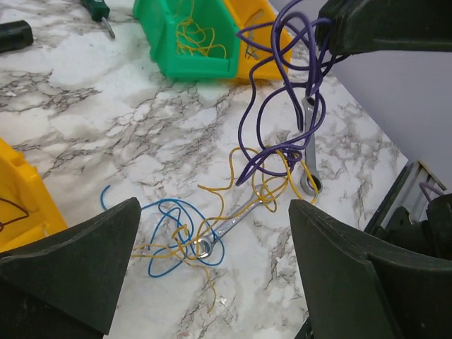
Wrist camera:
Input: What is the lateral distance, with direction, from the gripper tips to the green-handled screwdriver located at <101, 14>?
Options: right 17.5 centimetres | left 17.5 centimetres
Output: left 17.5 centimetres
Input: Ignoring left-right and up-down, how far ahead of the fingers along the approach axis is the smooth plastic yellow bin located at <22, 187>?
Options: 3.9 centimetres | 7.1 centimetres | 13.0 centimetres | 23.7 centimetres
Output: 3.9 centimetres
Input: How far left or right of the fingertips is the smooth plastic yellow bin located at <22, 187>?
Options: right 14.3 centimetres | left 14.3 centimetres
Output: left 14.3 centimetres
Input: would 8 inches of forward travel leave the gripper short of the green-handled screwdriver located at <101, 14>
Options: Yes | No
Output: Yes
